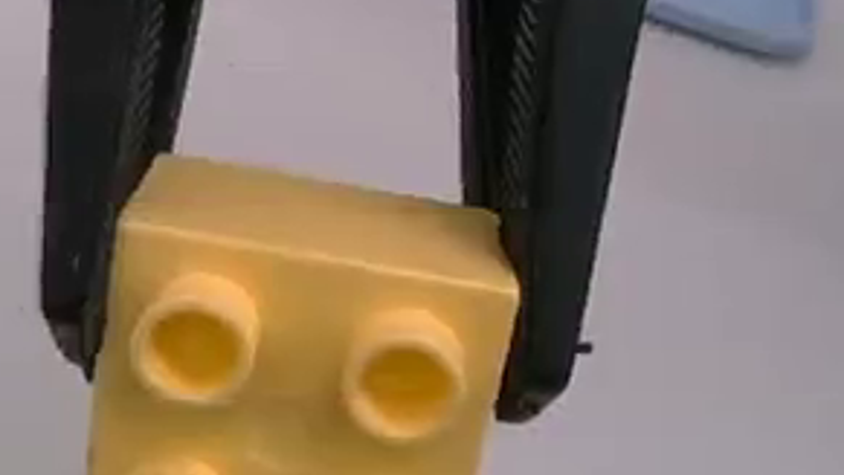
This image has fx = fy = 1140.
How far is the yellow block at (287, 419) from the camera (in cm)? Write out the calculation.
Actual span ≈ 3.1 cm
Endpoints: (96, 384), (478, 454)
Span in pixels = sqrt((478 - 96)^2 + (454 - 384)^2) = 388 px
Distance from the camera = focal length * actual span / span in pixels = 1140 * 3.1 / 388 = 9.1 cm
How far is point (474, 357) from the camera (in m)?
0.09
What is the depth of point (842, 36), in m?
0.57
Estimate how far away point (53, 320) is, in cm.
8.9
